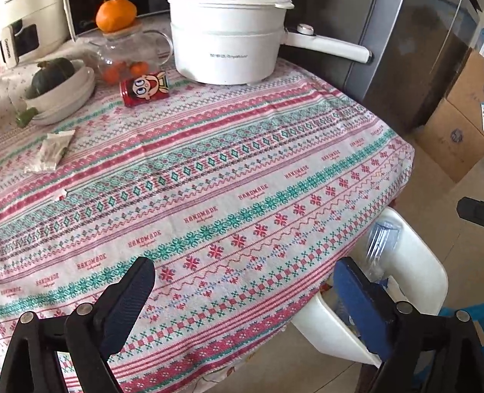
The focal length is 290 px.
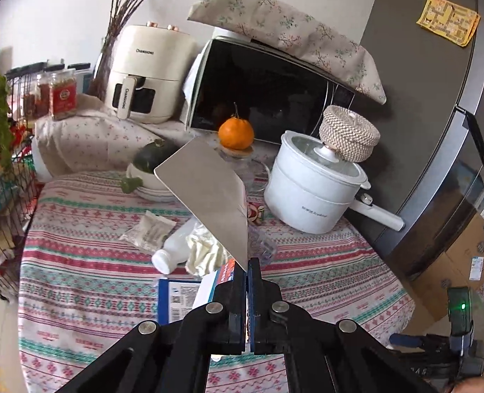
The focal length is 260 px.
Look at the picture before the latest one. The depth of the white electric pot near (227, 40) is 12.9 inches.
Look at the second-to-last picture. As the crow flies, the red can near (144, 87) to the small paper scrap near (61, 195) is 8.7 inches.
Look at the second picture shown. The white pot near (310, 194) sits 17.6 inches from the camera.
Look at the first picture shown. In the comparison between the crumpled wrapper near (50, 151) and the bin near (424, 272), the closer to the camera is the crumpled wrapper.
